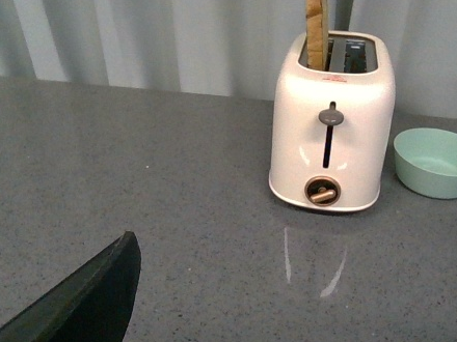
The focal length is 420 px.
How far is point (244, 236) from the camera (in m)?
0.453
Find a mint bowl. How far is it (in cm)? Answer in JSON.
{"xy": [441, 164], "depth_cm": 59.0}
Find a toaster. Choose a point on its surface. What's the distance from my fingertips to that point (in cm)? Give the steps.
Where the fingertips would meet: at (300, 249), depth ≈ 10.2 cm
Toaster: at (332, 112), depth ≈ 38.8 cm
Ahead = object depth − fingertip depth = 38.8 − 10.2 = 28.6 cm
Right of the fingertips ≈ 5.5 cm
Down from the fingertips ≈ -6.8 cm
Total distance = √(ahead² + right² + down²) = √(28.6² + 5.5² + (-6.8)²) = 29.9 cm
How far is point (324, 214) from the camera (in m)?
0.491
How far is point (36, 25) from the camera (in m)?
0.755
